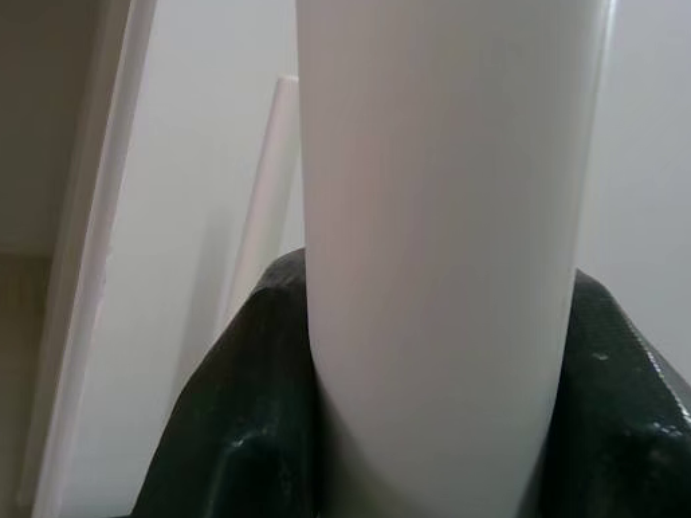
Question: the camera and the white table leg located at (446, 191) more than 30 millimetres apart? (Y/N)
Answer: Y

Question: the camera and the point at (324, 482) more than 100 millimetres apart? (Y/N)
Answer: N

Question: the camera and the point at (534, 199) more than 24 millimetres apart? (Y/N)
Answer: Y

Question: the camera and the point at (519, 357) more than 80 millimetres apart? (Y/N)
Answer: N

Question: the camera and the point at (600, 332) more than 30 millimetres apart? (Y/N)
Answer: Y

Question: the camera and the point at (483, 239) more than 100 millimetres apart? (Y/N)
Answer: N

